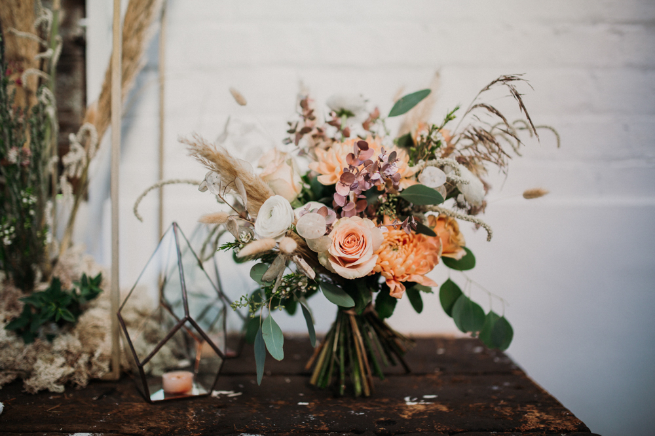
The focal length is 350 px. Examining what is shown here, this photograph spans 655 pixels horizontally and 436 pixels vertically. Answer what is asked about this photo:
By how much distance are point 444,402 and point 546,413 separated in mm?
176

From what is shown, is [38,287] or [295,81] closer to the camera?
[38,287]

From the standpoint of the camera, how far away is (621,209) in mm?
969

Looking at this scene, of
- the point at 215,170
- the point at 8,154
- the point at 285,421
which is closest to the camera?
the point at 215,170

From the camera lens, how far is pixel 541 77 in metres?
0.96

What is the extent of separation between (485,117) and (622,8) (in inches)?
18.8

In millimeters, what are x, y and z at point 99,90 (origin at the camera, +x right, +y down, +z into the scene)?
(-618, -346, 943)

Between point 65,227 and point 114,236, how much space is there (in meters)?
0.38

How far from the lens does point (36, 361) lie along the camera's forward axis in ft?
2.27

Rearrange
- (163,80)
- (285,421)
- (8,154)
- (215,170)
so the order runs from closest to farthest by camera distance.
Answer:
(215,170), (285,421), (8,154), (163,80)

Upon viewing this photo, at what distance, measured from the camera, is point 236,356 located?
33.4 inches

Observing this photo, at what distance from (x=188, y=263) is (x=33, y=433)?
0.34 m

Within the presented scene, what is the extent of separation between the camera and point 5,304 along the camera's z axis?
74 centimetres

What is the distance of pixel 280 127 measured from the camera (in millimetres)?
962

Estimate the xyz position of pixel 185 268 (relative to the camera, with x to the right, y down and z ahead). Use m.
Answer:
(-0.28, 0.10, 0.69)

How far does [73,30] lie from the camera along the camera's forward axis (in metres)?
0.94

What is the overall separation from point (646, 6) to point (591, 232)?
2.07 feet

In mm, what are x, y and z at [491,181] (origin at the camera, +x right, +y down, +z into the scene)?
(461, -102, 979)

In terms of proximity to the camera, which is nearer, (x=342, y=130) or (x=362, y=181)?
(x=362, y=181)

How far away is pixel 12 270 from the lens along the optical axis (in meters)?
0.77

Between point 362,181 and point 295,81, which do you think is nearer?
point 362,181

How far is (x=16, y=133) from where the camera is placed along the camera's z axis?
2.40 ft

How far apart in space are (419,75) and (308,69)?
31cm
